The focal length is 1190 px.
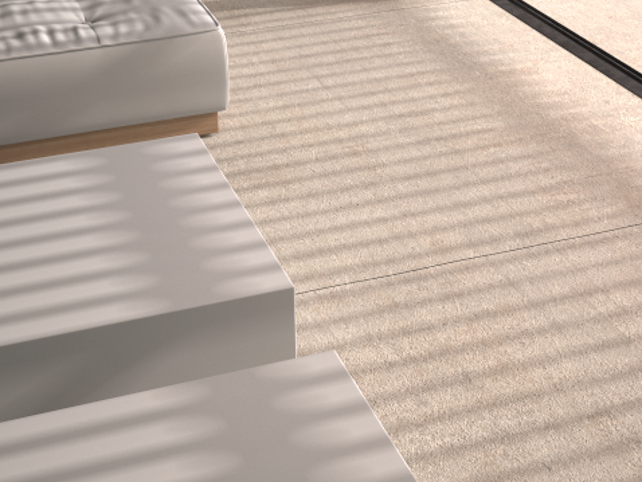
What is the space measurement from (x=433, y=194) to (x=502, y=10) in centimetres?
174

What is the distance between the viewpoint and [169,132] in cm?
394

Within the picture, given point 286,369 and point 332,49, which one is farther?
point 332,49

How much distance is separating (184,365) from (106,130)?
1.37 meters

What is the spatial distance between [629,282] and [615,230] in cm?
28

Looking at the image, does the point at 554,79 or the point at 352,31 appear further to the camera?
the point at 352,31

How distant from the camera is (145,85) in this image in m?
3.79

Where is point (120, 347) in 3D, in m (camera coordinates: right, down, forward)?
(-0.44, 0.23, 2.63)

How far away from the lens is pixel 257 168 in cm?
379

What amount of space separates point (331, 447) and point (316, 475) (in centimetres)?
8

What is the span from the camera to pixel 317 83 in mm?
4399

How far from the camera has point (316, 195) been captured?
3630 millimetres

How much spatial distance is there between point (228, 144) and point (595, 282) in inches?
53.8

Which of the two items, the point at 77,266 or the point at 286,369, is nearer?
the point at 286,369

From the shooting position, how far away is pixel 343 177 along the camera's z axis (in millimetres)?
3728

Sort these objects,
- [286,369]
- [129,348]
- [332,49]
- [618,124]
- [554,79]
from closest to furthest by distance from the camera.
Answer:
[286,369], [129,348], [618,124], [554,79], [332,49]

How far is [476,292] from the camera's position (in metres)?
3.14

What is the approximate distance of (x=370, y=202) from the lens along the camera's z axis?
11.8 feet

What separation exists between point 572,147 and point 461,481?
1685mm

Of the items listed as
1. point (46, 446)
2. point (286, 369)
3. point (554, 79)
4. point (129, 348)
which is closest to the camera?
point (46, 446)

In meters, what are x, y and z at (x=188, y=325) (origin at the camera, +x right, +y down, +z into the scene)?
(-0.30, 0.19, 2.66)

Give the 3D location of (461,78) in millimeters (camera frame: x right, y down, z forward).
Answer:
(523, -607, 4416)

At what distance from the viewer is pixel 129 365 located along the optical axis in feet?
8.74
